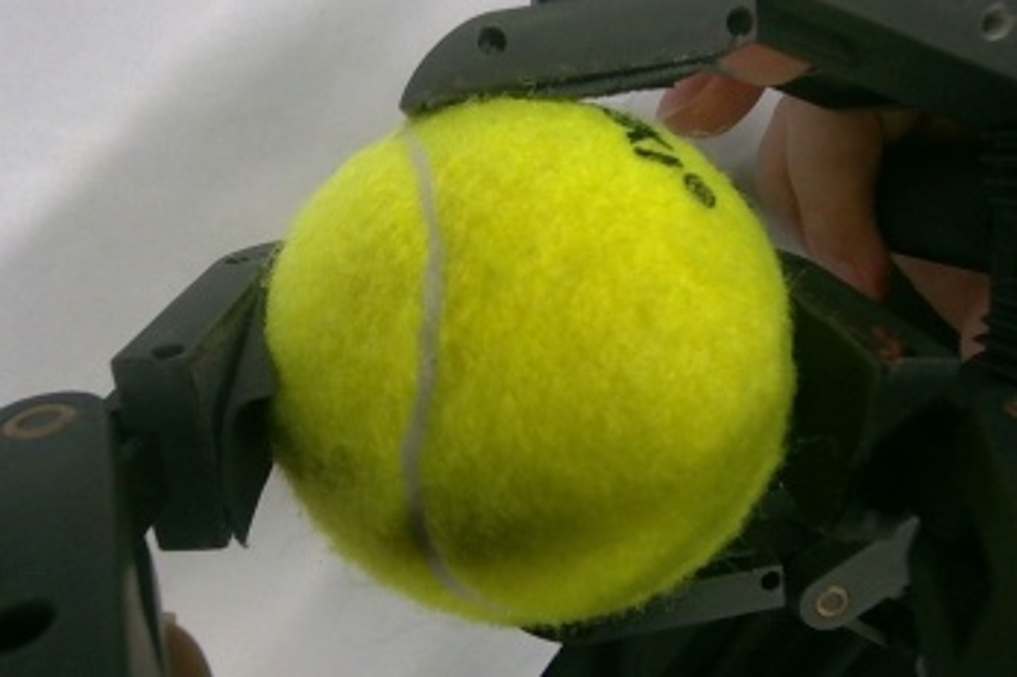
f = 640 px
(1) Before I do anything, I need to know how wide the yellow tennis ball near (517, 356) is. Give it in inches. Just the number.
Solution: 2.3
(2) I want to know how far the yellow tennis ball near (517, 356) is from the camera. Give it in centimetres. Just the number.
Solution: 6.3
